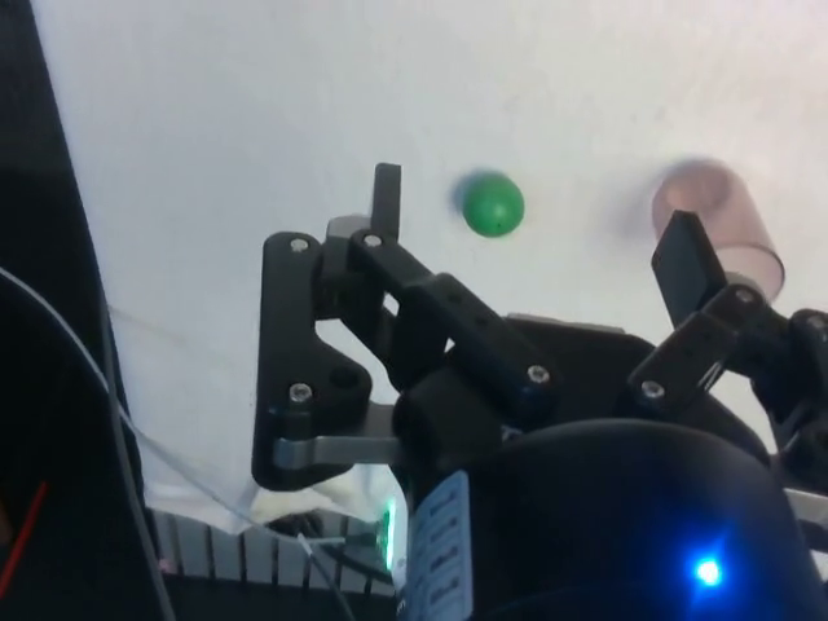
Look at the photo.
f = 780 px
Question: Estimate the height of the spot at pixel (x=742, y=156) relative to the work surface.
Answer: Roughly 0.0 cm.

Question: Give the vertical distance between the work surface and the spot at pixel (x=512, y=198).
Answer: Roughly 2.4 cm.

